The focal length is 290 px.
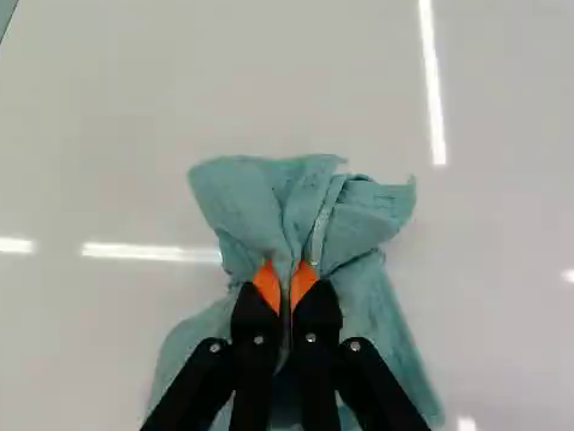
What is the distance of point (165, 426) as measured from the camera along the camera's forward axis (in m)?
0.089

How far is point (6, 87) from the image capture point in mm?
263

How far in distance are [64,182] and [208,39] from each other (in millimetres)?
185

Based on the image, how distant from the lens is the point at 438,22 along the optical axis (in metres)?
0.287

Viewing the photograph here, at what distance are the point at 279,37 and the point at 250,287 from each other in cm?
24.6

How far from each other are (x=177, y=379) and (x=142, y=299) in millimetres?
118

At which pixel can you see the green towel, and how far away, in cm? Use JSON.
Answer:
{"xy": [248, 194], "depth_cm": 19.1}

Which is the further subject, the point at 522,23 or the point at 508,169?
the point at 522,23

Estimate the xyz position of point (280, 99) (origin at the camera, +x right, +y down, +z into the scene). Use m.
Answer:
(-0.005, -0.104, 0.259)

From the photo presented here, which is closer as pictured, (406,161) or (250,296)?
(250,296)

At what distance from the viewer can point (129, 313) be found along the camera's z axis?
203 mm

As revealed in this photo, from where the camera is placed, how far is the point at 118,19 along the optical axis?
11.28 inches

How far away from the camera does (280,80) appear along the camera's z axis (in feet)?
0.870

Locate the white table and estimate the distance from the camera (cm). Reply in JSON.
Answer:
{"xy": [537, 381], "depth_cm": 18.9}

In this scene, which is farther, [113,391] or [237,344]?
[113,391]

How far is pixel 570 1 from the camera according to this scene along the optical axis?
29.7 centimetres

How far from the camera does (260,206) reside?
0.187 m

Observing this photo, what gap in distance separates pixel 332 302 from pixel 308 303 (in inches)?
0.49

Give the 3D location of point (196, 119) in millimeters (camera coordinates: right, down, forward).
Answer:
(-78, -84, 252)
